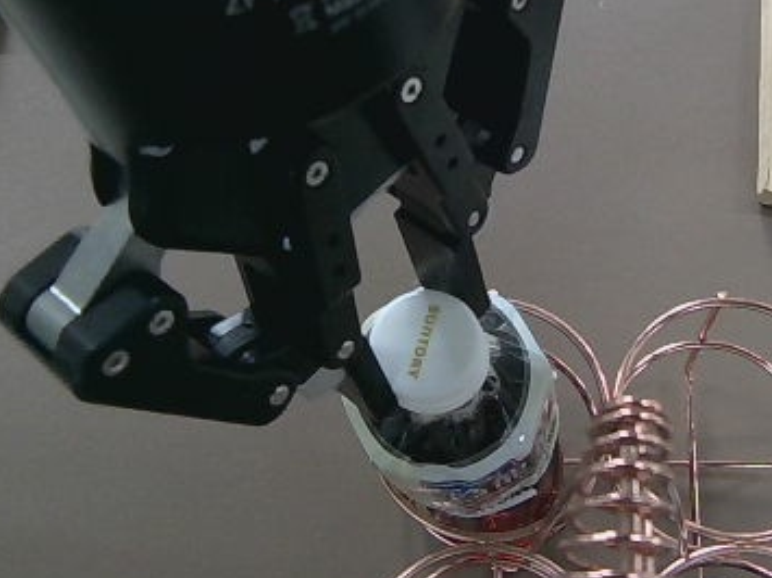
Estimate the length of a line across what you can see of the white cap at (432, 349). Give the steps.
Actual size: about 3.8 cm
Opposite edges: (405, 294), (460, 405)
Size in pixels = sqrt((460 - 405)^2 + (405 - 294)^2) = 124 px
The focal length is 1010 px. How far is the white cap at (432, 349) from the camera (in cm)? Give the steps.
Depth = focal length * actual size / size in pixels = 1010 * 3.8 / 124 = 31.0 cm
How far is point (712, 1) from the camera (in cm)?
56.3
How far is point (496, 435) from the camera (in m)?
0.32
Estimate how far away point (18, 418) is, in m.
0.46
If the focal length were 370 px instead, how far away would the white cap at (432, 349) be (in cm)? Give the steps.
Depth = focal length * actual size / size in pixels = 370 * 3.8 / 124 = 11.3 cm
